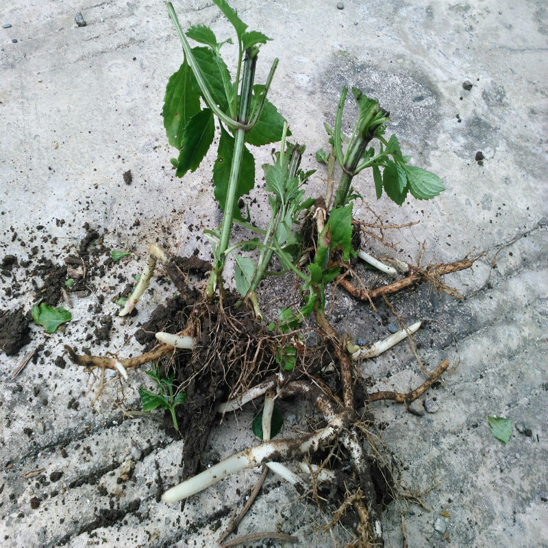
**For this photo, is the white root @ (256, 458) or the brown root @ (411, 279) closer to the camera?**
The white root

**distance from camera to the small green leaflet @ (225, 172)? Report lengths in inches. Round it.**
Around 18 in

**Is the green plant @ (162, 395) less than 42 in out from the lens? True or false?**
True

